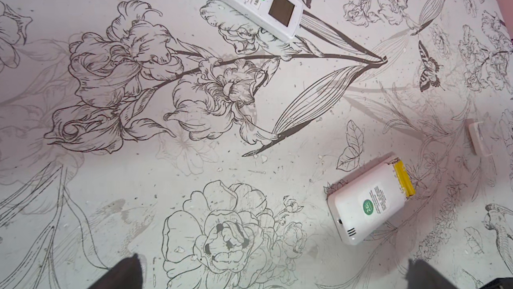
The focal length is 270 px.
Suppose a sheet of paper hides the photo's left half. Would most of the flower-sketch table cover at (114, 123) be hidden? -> Yes.
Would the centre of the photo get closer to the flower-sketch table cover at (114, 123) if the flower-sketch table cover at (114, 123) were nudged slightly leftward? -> No.
